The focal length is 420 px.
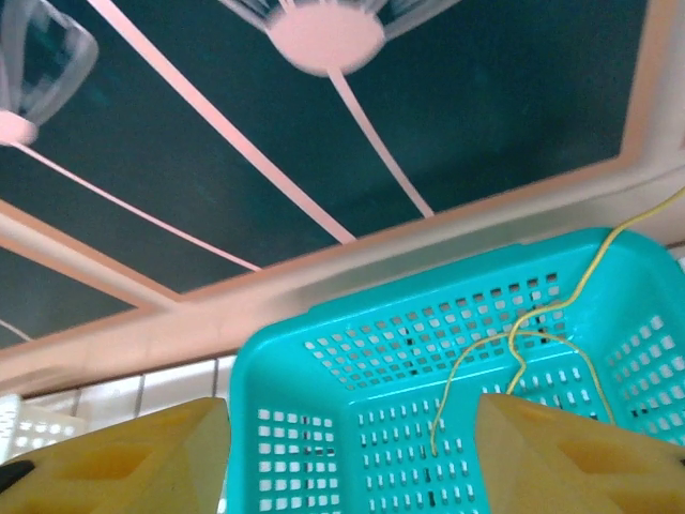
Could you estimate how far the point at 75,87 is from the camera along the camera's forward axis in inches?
6.66

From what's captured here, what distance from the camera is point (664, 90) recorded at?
0.637ft

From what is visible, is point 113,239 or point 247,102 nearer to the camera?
point 247,102

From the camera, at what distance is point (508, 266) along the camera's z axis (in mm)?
236

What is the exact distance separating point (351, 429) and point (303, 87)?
0.259 meters

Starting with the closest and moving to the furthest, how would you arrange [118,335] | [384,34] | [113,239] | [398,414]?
[384,34], [113,239], [398,414], [118,335]

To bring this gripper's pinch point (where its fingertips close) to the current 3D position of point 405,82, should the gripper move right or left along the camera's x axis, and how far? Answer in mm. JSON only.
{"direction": "right", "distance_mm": 25}

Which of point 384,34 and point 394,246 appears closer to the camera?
point 384,34

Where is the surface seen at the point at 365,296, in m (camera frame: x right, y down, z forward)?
(0.015, 0.022, 0.267)

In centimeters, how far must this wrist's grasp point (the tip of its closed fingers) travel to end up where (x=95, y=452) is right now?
4.9

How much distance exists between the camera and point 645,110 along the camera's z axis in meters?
0.203

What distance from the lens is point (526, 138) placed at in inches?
8.43

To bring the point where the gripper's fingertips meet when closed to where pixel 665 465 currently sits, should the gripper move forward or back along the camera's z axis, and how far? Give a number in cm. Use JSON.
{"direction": "back", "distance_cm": 3.2}

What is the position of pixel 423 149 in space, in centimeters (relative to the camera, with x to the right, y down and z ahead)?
(4.1, -5.7, 21.5)

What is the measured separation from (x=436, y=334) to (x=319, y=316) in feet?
0.261

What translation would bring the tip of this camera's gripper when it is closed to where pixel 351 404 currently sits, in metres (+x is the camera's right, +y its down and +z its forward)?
(0.005, 0.081, 0.247)

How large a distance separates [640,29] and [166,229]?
253 mm

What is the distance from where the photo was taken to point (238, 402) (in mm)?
269

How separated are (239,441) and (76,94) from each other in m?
0.203

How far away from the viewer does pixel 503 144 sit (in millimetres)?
216

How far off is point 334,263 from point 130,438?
0.234 metres

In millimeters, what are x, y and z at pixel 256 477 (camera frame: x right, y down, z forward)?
(-52, 130, 254)

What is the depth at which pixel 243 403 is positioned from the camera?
267mm

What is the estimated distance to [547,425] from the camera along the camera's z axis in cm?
7.3

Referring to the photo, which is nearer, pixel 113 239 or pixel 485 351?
pixel 113 239

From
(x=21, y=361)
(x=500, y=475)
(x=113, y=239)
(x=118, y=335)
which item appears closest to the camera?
(x=500, y=475)

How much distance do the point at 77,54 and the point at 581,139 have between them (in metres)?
0.232
